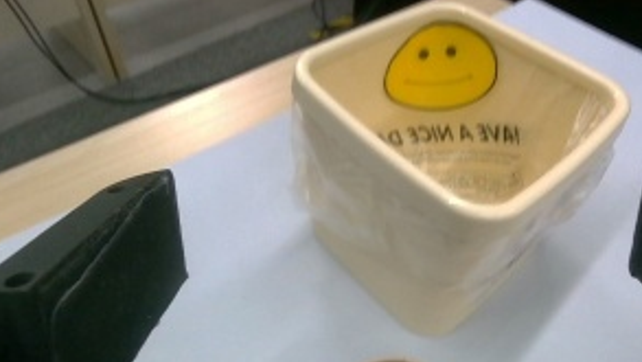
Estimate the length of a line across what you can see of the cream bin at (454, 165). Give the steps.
True size ~ 20.6 cm
Opposite edges: (324, 245), (532, 37)
Apparent size = sqrt((532 - 324)**2 + (245 - 37)**2) = 294 px
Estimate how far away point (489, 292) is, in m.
0.334
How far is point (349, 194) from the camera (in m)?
0.272
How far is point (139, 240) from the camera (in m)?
0.075
